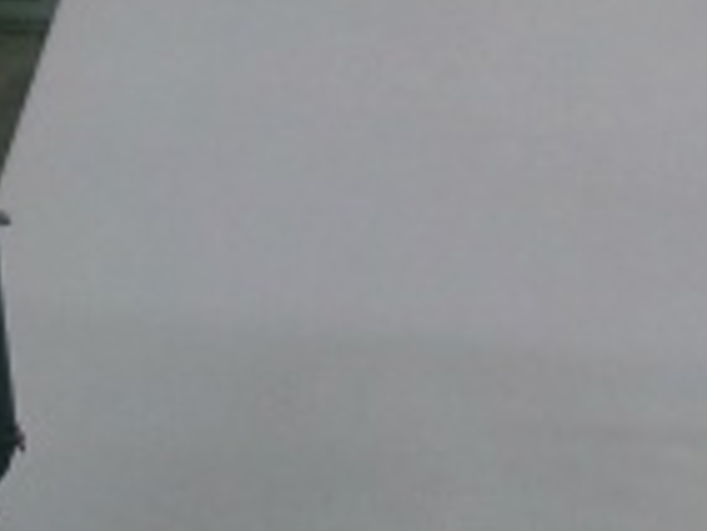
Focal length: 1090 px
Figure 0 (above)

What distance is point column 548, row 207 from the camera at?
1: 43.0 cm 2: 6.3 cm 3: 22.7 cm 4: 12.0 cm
3
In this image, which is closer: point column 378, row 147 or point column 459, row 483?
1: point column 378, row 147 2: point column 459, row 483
2
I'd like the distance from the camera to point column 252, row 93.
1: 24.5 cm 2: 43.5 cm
1
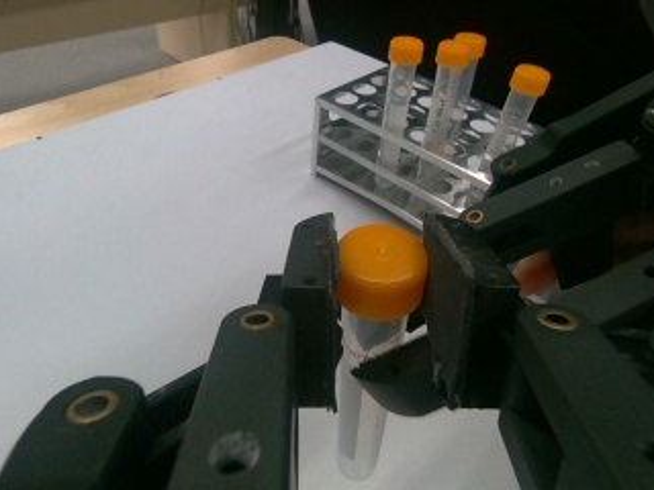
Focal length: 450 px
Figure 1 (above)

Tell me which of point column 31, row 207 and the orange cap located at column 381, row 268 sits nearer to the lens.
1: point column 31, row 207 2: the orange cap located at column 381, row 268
2
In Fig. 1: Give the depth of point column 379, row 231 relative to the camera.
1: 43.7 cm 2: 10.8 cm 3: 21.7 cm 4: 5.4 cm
2
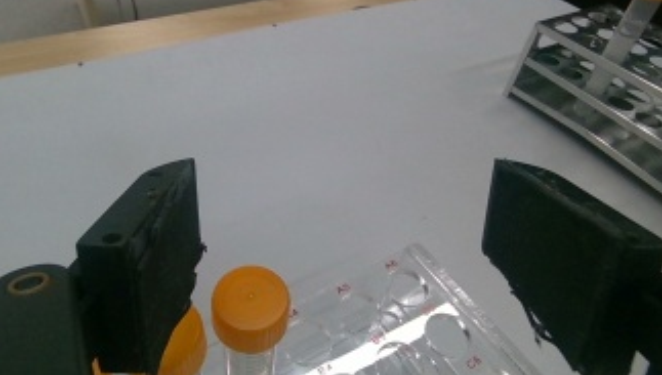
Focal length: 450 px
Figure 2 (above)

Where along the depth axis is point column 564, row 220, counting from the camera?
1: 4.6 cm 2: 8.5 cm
2
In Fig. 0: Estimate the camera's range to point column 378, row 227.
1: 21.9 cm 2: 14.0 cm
1
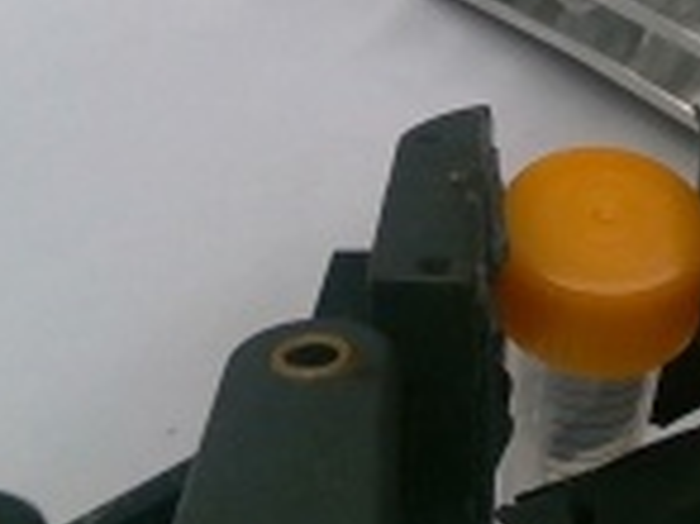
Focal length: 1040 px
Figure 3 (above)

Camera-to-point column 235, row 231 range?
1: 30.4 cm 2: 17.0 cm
1
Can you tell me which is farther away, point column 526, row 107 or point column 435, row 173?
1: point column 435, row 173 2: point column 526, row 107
2
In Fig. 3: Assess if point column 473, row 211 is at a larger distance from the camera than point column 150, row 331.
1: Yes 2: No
2
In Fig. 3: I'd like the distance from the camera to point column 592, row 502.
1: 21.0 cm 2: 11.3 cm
2
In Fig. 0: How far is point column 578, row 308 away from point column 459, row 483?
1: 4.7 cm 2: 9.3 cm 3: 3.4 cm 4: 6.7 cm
1
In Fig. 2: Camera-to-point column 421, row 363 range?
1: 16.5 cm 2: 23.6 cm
1
